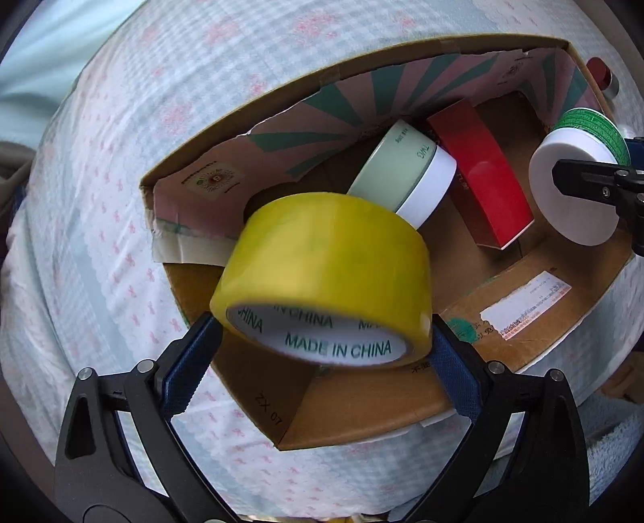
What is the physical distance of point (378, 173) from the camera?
12.2 cm

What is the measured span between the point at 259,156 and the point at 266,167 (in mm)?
16

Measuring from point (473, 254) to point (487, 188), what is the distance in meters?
0.062

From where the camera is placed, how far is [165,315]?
0.732 feet

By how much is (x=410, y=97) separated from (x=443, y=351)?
139 millimetres

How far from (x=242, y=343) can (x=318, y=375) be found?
0.251ft

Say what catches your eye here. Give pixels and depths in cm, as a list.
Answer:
- yellow tape roll (326, 278): 7.5 cm
- cardboard box (362, 427): 10.6 cm

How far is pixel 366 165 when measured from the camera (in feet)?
0.401

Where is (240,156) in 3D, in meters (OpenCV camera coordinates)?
(-0.043, -0.048, 0.122)

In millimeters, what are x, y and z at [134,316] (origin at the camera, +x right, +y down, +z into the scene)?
(-232, 87, 233)

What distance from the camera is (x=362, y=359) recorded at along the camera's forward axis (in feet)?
0.395

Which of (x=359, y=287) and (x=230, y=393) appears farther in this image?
(x=230, y=393)

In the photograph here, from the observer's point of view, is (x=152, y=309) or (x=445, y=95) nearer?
(x=445, y=95)

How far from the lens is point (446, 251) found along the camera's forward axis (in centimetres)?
18.0

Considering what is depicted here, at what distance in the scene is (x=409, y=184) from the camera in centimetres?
12.0

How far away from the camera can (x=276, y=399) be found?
13.1cm

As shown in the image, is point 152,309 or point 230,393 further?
point 152,309

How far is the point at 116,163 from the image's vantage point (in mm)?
219
